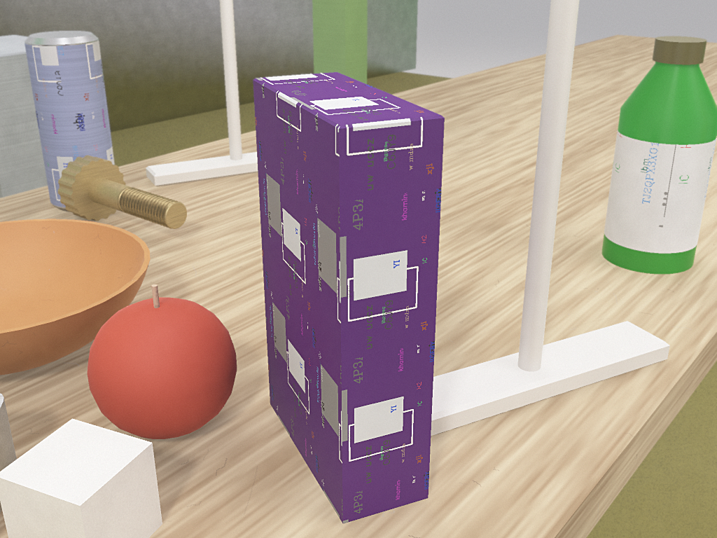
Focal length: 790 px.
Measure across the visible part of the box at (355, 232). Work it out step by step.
Actual size: about 17.1 cm
Edge pixels: (347, 76), (370, 515)
Apparent size = sqrt((370 - 347)^2 + (515 - 76)^2) = 440 px
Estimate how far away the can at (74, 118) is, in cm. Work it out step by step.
Actual size: about 5.2 cm
Edge pixels: (38, 124), (107, 113)
Apparent size = sqrt((107 - 38)^2 + (124 - 113)^2) = 70 px
Depth = focal length * actual size / apparent size = 790 * 5.2 / 70 = 58.7 cm
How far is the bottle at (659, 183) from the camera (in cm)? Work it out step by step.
Actual size: about 14.9 cm
Edge pixels: (647, 273), (680, 36)
Apparent size = sqrt((680 - 647)^2 + (273 - 36)^2) = 239 px
Depth = focal length * actual size / apparent size = 790 * 14.9 / 239 = 49.3 cm
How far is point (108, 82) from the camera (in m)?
3.942
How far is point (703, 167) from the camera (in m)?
0.496
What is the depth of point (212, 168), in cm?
70.9
